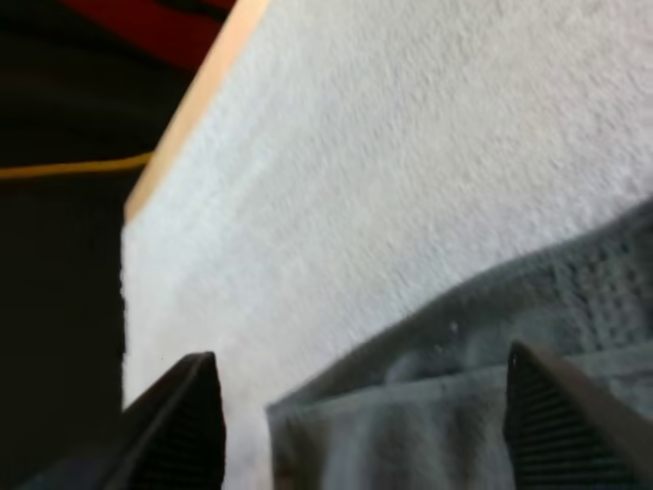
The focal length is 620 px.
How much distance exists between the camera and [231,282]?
457 mm

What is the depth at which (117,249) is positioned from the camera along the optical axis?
738 mm

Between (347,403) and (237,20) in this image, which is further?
(237,20)

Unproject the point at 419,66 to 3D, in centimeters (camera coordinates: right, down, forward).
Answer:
(3.9, -8.5, 28.3)

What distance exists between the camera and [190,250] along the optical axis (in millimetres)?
538

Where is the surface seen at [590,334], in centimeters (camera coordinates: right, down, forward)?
(7.9, 2.5, 19.4)

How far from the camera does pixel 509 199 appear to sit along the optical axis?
23.2 centimetres

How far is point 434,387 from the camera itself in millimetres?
254

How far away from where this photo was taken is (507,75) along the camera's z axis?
0.777 feet

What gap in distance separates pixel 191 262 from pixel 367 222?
26.3cm

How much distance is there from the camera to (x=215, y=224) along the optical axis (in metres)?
0.49

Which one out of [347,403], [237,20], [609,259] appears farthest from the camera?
[237,20]

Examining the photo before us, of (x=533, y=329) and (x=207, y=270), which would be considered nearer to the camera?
(x=533, y=329)

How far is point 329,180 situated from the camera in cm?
34.7

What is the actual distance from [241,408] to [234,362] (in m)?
0.03

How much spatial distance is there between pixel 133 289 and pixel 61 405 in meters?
0.14

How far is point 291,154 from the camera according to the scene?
38.9 centimetres

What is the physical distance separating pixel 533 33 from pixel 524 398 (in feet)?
0.53

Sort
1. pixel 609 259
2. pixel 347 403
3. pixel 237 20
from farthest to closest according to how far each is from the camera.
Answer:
pixel 237 20, pixel 347 403, pixel 609 259

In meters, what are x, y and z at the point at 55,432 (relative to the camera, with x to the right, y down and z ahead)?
(-0.281, 0.179, 0.633)

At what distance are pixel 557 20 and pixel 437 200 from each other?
8.3 centimetres

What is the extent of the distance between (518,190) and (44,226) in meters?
0.61
